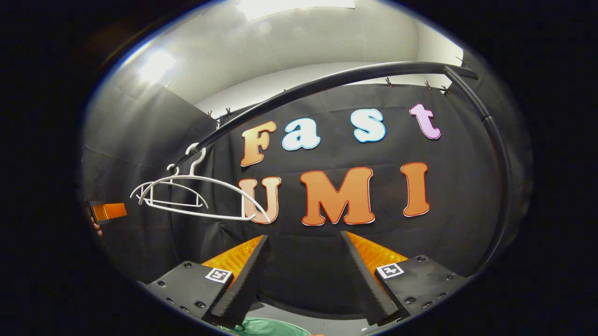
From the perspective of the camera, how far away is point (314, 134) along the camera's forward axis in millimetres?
837

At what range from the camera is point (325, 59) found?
1506 mm

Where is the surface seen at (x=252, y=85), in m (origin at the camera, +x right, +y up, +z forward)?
(-0.700, 1.445, 1.815)

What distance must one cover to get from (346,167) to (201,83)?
2.650 metres

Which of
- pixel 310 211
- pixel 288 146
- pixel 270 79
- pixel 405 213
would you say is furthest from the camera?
pixel 270 79

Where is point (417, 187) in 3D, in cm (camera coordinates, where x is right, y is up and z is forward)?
(55.3, -8.8, 55.0)

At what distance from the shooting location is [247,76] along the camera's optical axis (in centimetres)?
177.3

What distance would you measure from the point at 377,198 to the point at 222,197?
1.024 meters

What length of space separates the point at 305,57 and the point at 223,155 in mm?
1779

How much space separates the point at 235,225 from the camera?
0.970 m

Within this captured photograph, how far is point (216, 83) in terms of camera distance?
5.831 ft

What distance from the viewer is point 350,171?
0.700 meters

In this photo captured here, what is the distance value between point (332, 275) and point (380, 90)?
51.21 inches

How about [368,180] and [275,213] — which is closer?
[368,180]

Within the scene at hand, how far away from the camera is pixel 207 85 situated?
1.754 m

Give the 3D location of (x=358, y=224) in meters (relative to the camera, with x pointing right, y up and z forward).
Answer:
(0.275, -0.284, 0.637)

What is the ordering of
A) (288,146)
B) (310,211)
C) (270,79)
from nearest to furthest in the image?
(310,211) → (288,146) → (270,79)

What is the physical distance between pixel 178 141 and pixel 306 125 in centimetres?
91.7

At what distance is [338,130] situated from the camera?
78.8 centimetres

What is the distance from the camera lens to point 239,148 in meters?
1.047

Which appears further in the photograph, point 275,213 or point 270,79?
point 270,79

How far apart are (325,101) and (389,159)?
1.892 ft

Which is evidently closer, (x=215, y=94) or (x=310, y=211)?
(x=310, y=211)
